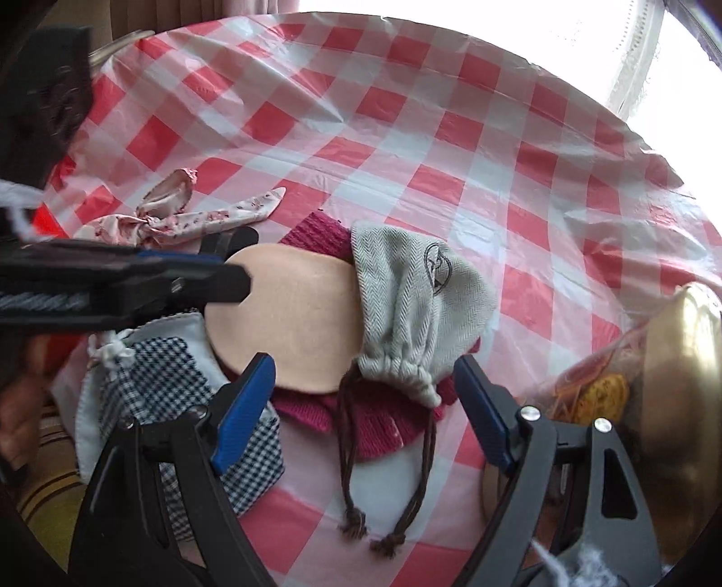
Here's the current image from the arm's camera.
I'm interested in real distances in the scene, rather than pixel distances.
straight-line distance the spot at <403, 391> to the spot at <521, 114>:
39 centimetres
depth excess of the spot at <411, 131> over the spot at <462, 311>:
17 centimetres
depth at the spot at <521, 114>:
29 centimetres
estimated 3D distance, the spot at <361, 517> to the spot at <411, 131>:
39 centimetres
the spot at <502, 304> distance to camera:
20 centimetres
depth at the spot at <361, 517>:
11 centimetres
the spot at <403, 391> depth (from camera):
14 centimetres
the spot at <278, 207> depth from viewpoint:
23 centimetres
